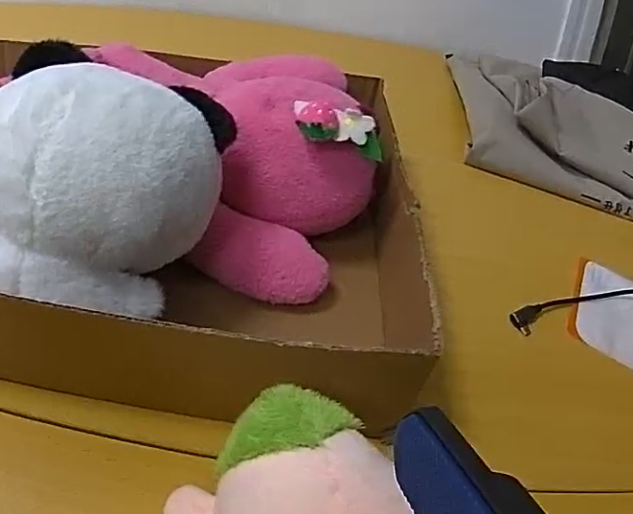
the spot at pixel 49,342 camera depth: 28.5 cm
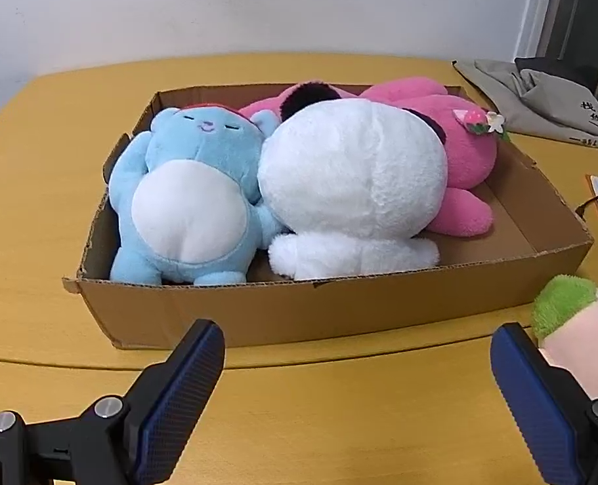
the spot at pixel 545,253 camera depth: 29.8 cm
